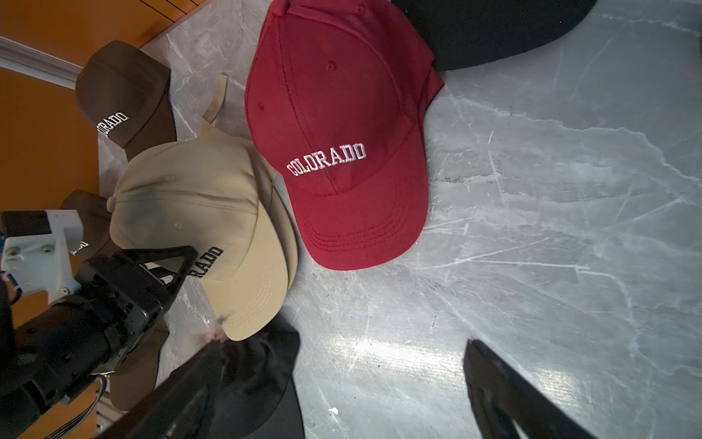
To help someone find the beige cap at pixel (x=186, y=192), should I tell them to look left of the red cap at pixel (x=344, y=84) in the image?
Yes.
If the gripper moved left, as seen from its wrist camera, would that carry it toward the beige cap at pixel (x=186, y=192)?
Yes.
Using a heat-style depth colormap where near is light and far is dark, would the beige cap at pixel (x=186, y=192) or the red cap at pixel (x=344, y=84) be the lighter patch? Answer the red cap at pixel (x=344, y=84) or the beige cap at pixel (x=186, y=192).
The red cap.
Viewed upside down, would the red cap at pixel (x=344, y=84) look lower in the photo than the beige cap at pixel (x=186, y=192)?
Yes.
